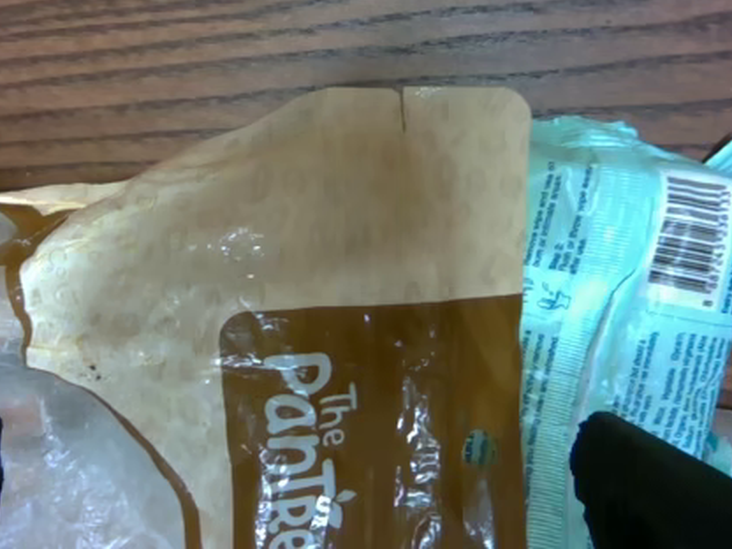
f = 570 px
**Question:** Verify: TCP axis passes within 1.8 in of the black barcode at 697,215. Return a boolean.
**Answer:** false

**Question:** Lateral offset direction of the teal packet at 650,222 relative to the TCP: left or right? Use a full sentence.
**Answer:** To grasp the teal packet at 650,222, the jaws have to slide right.

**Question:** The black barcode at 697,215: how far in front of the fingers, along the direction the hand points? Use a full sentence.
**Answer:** In the pointing direction, the distance still to close between the jaws and the black barcode at 697,215 is 3.9 cm.

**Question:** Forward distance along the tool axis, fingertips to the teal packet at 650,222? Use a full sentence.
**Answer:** For the fingertips to be even with the teal packet at 650,222, the arm must advance 3.9 cm.

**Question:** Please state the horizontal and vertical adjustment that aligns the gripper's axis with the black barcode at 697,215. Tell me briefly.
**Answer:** Shift 8.3 cm right and 2.4 cm up.

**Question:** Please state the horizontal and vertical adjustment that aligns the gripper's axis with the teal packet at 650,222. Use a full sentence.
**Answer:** It's 7.4 cm right and 2.2 cm up in the gripper's frame.

